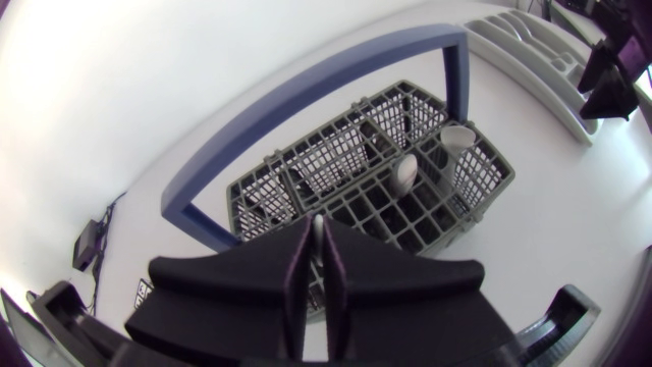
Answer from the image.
Query: From the camera's point of view, is the point at (436, 41) or the grey lattice plastic basket at (336, 168) farther away?
Result: The grey lattice plastic basket at (336, 168).
Query: Can you tell me whether the point at (308, 181) or the point at (343, 195) is closer to the camera?
Result: The point at (343, 195).
Query: Guess how far the point at (332, 10) is from the lens. [centimeters]
Result: 50.8 cm.
Query: Estimate the distance between the camera and the point at (211, 224). [centimeters]
Result: 13.5 cm.
Query: I need to know if the point at (226, 164) is closer than 23 cm to the camera. True or false?
Result: True.
